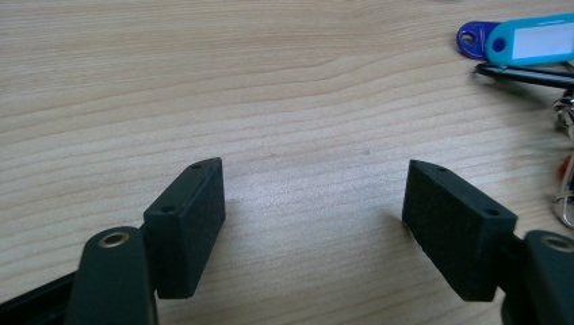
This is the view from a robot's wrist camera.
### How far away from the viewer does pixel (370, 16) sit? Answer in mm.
167 millimetres

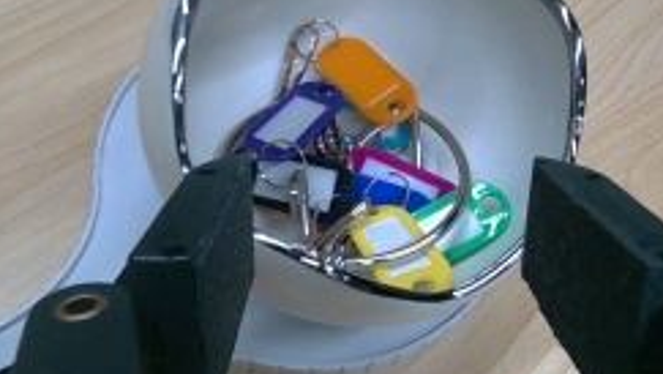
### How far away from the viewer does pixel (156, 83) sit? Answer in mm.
146 millimetres

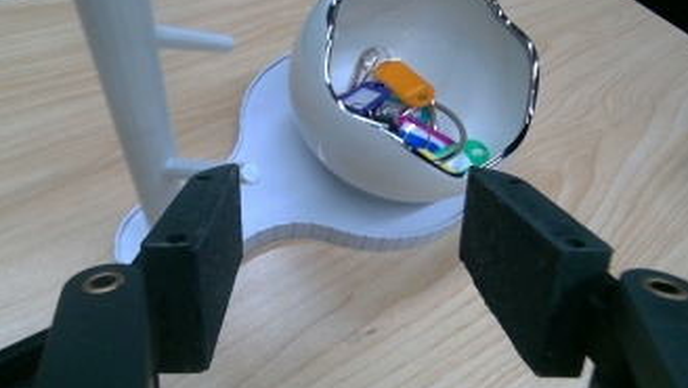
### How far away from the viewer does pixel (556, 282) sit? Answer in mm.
74 millimetres

